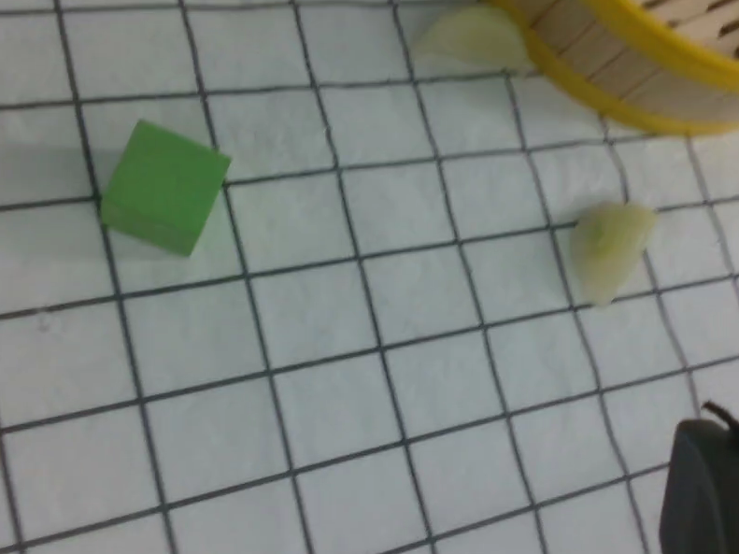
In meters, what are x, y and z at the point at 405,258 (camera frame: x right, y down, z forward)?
(0.015, -0.008, 0.365)

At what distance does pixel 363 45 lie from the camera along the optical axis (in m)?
0.390

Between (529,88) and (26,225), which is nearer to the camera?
(26,225)

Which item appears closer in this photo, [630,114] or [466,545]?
[466,545]

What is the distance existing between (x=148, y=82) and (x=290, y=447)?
0.158 m

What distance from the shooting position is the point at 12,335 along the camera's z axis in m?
0.306

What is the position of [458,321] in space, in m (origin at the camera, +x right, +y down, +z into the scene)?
(0.039, 0.020, 0.365)

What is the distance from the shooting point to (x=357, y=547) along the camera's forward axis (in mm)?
325

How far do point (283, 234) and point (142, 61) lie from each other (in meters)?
0.091

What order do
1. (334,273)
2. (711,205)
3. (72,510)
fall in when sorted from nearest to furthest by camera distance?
(72,510) → (334,273) → (711,205)

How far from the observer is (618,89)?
39.5 cm

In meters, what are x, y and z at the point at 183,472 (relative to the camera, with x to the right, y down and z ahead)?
(-0.068, 0.071, 0.313)

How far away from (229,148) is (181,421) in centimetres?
11.4

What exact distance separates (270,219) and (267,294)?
33mm

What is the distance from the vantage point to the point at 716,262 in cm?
42.3

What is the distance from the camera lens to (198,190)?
0.303 metres

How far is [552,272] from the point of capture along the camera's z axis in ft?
1.273

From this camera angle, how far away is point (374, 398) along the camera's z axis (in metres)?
0.343

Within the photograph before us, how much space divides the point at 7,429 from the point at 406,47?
9.35 inches

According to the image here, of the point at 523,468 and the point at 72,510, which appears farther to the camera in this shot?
the point at 523,468

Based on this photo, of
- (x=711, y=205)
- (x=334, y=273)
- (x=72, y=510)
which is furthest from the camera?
(x=711, y=205)

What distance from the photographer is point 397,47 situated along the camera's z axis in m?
0.396

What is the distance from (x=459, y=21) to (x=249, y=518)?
0.785ft
